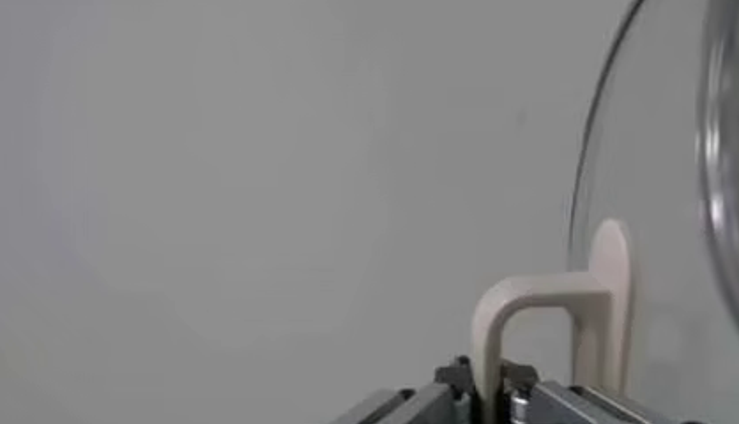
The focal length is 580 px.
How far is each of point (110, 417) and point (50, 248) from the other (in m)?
0.199

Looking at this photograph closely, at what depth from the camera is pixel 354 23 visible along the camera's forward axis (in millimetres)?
541

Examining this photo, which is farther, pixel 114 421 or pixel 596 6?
pixel 114 421

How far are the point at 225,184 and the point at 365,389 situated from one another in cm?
25.3

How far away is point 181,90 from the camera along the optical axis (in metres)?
0.597

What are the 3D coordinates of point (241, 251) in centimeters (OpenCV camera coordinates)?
(-12.8, 4.1, 61.4)

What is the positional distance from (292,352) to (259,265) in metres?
0.098

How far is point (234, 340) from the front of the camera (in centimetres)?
63.4

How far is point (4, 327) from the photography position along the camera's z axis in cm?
69.5

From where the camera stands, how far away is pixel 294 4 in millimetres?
552

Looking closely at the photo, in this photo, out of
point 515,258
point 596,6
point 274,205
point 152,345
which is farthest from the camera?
point 152,345

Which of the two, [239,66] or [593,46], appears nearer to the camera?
[593,46]

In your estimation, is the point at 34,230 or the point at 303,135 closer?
the point at 303,135

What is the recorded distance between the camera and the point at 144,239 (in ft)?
2.094

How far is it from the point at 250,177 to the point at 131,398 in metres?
0.292

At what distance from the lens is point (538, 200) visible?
533 mm

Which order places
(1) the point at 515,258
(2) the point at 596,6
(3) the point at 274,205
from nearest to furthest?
(2) the point at 596,6 < (1) the point at 515,258 < (3) the point at 274,205

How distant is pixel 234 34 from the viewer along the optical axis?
0.572m

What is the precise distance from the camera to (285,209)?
23.35 inches

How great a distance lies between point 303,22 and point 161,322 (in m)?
0.346

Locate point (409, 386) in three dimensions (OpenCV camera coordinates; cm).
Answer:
(4.2, 18.2, 60.1)

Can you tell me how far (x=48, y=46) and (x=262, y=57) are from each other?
21.9cm

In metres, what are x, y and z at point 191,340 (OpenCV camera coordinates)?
(-0.186, 0.137, 0.644)
